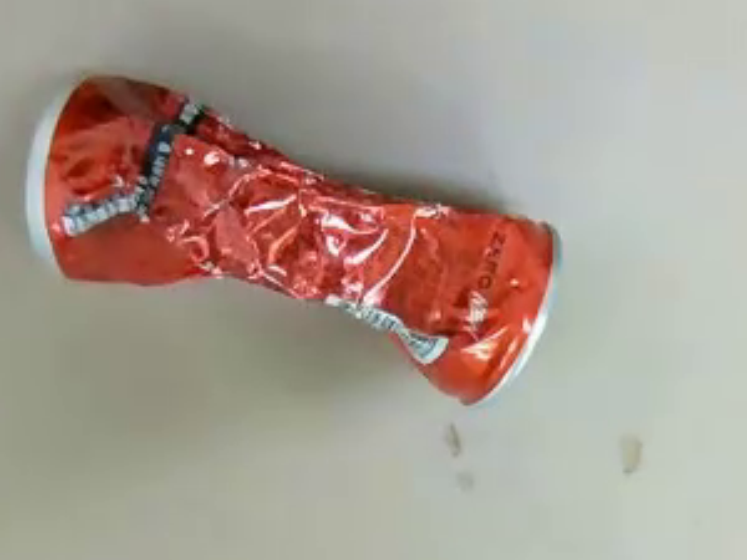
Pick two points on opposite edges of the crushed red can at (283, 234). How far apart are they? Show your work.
Real span ≈ 12.5 cm
Edge pixels: (32, 156), (547, 317)
Span in the image = √((547 - 32)² + (317 - 156)²) = 540 px
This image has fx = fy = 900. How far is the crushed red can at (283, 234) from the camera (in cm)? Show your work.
Depth = focal length · real span / span in the image = 900 · 12.5 / 540 = 20.8 cm
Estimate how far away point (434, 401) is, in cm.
26.8
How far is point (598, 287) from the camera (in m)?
0.26
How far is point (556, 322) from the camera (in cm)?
26.4
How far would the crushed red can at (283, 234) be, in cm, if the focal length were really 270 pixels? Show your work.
Depth = focal length · real span / span in the image = 270 · 12.5 / 540 = 6.2 cm
